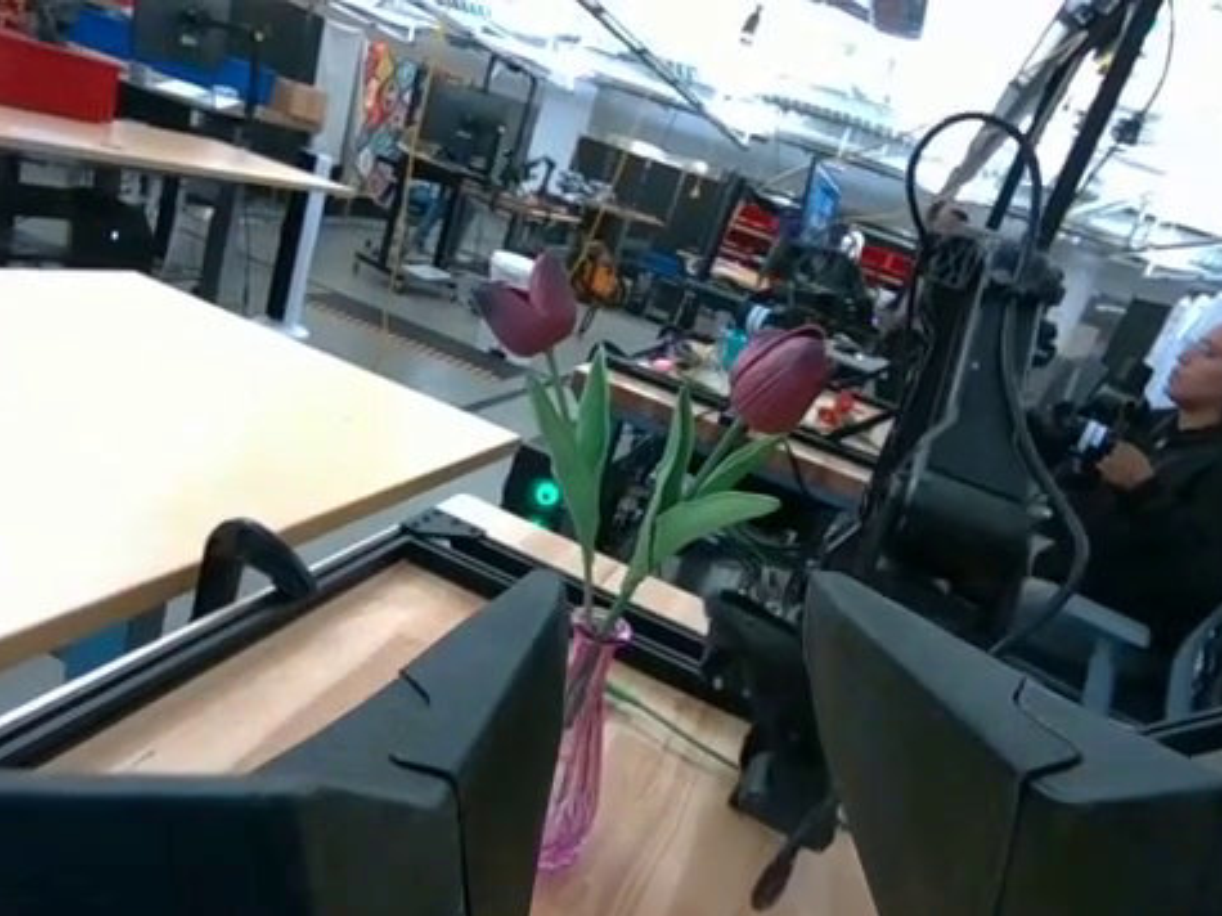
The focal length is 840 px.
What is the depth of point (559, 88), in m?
5.490
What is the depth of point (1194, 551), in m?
1.949
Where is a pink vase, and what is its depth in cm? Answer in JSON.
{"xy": [572, 809], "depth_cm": 46.9}
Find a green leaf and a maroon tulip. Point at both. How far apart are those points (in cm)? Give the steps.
Green leaf: at (577, 485), depth ≈ 43.0 cm
Maroon tulip: at (783, 364), depth ≈ 35.0 cm
Difference across the image ≈ 10.4 cm
Depth difference = 43.0 - 35.0 = 8.0 cm
Distance = √(difference across the image² + depth difference²) = √(10.4² + 8.0²) = 13.1 cm
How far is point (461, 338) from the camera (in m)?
5.072
